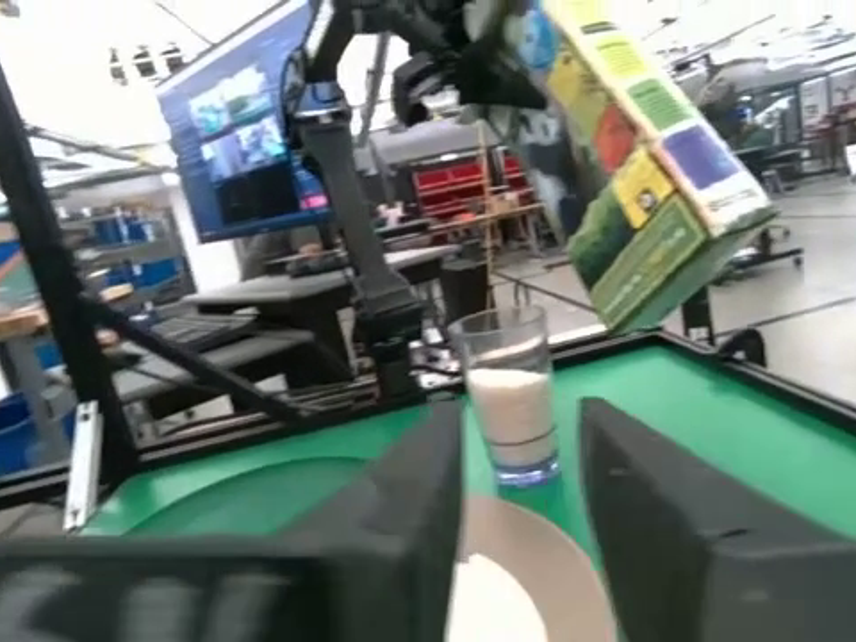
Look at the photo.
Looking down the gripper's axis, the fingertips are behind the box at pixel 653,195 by 32 centimeters.
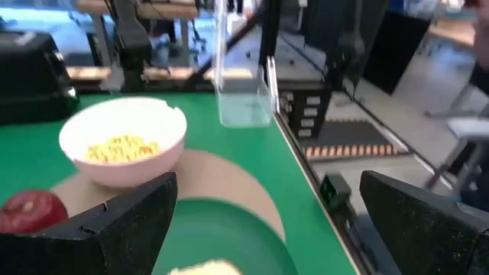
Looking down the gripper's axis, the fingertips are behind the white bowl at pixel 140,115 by 36 centimeters.
